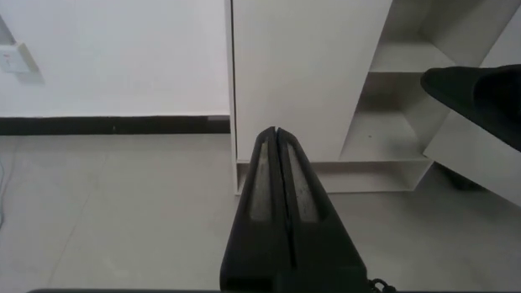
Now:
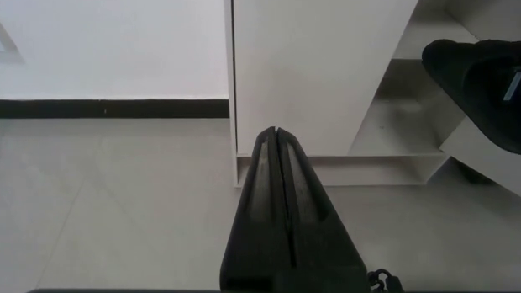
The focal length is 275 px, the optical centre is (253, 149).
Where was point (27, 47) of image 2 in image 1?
[48, 69]
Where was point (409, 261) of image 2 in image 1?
[402, 261]
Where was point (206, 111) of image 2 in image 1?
[208, 126]
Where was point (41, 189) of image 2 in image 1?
[53, 199]
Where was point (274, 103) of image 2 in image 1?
[269, 112]
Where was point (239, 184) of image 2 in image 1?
[238, 191]
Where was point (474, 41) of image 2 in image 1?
[446, 59]
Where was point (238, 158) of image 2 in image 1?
[238, 164]
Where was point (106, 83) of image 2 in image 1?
[116, 101]
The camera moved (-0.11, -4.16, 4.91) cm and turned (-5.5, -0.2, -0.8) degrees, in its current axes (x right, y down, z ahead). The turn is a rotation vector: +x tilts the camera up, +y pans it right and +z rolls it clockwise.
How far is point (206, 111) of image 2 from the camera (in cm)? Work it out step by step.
In image 1: (208, 126)
Lens distortion: small
Corrected for the turn = (208, 126) rotated by (5.5, 0.2, 0.8) degrees = (209, 99)
Parallax in y = 99 − 111 = -12 px
Pixels from centre = 99 − 149 = -50 px
Depth = (focal length × move down − pixels from centre × move ahead) ÷ parallax = (275 × (-4.16) − (-50) × 4.91) ÷ (-12) = (-1144 − (-245.5)) ÷ (-12) = -898.5 ÷ (-12) = 74.9 cm
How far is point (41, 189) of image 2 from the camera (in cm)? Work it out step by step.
In image 1: (53, 199)
Lens distortion: small
Corrected for the turn = (53, 199) rotated by (5.5, 0.2, 0.8) degrees = (56, 169)
Parallax in y = 169 − 189 = -20 px
Pixels from centre = 169 − 149 = 20 px
Depth = (focal length × move down − pixels from centre × move ahead) ÷ parallax = (275 × (-4.16) − 20 × 4.91) ÷ (-20) = (-1144 − 98.2) ÷ (-20) = -1242.2 ÷ (-20) = 62.1 cm
